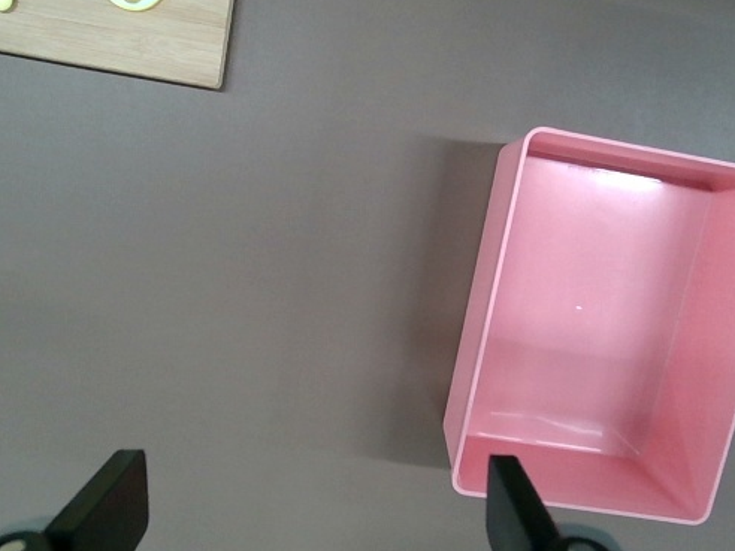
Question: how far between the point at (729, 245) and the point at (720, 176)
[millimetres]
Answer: 72 millimetres

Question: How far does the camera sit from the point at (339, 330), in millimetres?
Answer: 589 millimetres

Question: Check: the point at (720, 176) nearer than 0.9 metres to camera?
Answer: yes

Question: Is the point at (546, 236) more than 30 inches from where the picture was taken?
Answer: no

